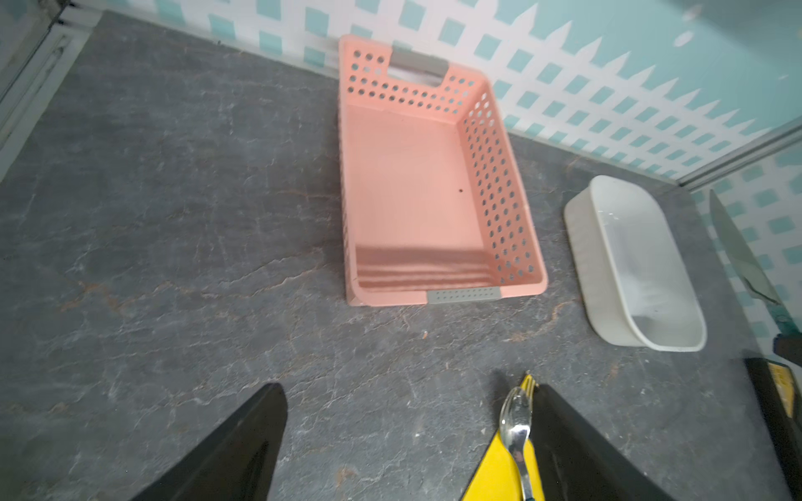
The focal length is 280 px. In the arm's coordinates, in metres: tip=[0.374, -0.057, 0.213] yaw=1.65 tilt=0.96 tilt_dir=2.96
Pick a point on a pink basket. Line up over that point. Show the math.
Pink basket: at (438, 228)
Going straight down, the gripper lands at: (330, 391)
Error right in the picture: about 0.122 m
Error up in the picture: about 0.180 m
Picture right, in the arm's axes = (cos(yaw), sin(yaw)) = (cos(1.65), sin(1.65)) = (-0.079, 0.997)
Picture up, in the arm's axes = (-sin(yaw), cos(yaw)) = (-0.997, -0.079)
Move = error right * picture right + error up * picture up = 0.122 * (-0.079, 0.997) + 0.180 * (-0.997, -0.079) = (-0.189, 0.107) m
Target = tip + move = (0.374, -0.057) + (-0.189, 0.107) = (0.185, 0.050) m
Distance to move = sqrt((-0.189)^2 + 0.107^2) = 0.217 m
Lined up before the move (within 0.02 m)? 0.217 >= 0.02, so no
